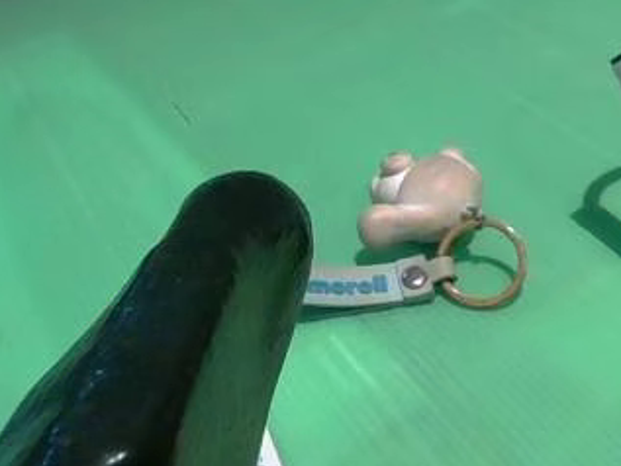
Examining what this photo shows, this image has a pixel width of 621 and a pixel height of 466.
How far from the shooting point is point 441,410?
0.713 ft

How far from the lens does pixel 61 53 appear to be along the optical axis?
1.304ft

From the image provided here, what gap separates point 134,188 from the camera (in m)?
0.309

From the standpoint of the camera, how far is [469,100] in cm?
32.1

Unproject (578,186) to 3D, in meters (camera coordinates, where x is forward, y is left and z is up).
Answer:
(0.272, -0.094, 0.016)

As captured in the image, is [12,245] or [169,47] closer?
[12,245]

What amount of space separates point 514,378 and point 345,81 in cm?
16.9

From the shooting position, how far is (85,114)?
35.2cm

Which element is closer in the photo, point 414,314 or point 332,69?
point 414,314

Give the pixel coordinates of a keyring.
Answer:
[400,230]

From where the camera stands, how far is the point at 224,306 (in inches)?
2.90

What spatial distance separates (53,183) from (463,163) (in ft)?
0.515

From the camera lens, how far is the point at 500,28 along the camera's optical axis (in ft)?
1.187

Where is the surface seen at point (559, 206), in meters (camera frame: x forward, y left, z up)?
(0.266, -0.085, 0.009)

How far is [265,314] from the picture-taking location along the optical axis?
0.089 meters

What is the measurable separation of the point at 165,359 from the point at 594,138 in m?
0.257

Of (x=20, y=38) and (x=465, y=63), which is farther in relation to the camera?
(x=20, y=38)

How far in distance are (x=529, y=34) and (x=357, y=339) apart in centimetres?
18.8
